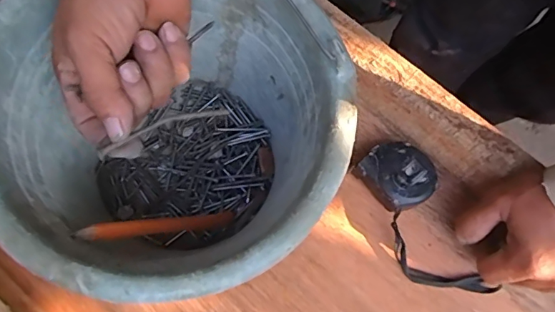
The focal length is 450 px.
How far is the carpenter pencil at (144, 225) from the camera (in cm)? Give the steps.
Edges: (73, 234), (233, 219)
Physical span across the view ≈ 12.0 cm
Span in the image = √((233 − 73)² + (234 − 219)²) = 161 px
Distance from the camera = focal length × physical span / span in the image = 450 × 12.0 / 161 = 33.5 cm
